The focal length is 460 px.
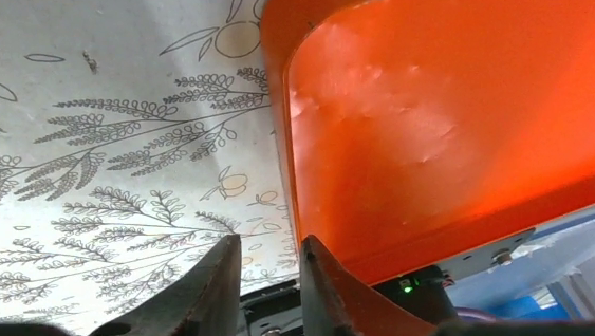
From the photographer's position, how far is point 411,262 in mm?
274

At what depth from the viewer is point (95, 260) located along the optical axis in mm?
167

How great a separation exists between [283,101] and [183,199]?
0.06m

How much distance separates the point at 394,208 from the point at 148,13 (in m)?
0.15

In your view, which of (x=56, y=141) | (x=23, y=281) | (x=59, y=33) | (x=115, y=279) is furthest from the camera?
(x=115, y=279)

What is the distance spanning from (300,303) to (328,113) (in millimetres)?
173

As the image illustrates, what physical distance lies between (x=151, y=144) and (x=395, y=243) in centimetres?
16.4

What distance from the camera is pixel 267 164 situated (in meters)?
0.16

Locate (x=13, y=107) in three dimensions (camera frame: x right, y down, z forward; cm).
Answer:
(-6.5, -1.4, 10.1)

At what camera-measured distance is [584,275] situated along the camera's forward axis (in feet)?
1.84

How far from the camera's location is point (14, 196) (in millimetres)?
124

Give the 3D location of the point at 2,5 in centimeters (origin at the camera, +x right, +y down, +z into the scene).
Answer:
(-5.5, -3.0, 8.3)

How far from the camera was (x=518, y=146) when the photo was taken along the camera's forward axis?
20.5 centimetres

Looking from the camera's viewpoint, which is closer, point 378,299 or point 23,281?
point 378,299

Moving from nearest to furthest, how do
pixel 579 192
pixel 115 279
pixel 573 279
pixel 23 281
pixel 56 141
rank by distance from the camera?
1. pixel 56 141
2. pixel 23 281
3. pixel 115 279
4. pixel 579 192
5. pixel 573 279

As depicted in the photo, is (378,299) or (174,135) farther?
(174,135)

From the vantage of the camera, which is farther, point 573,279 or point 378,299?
point 573,279

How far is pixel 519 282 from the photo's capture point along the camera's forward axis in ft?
1.54

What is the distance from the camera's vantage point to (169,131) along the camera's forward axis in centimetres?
12.6

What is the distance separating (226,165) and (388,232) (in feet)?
0.38

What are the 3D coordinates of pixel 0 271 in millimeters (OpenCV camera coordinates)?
(-103, 36, 151)

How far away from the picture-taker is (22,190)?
0.12 m

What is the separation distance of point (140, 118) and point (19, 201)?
4.6 cm
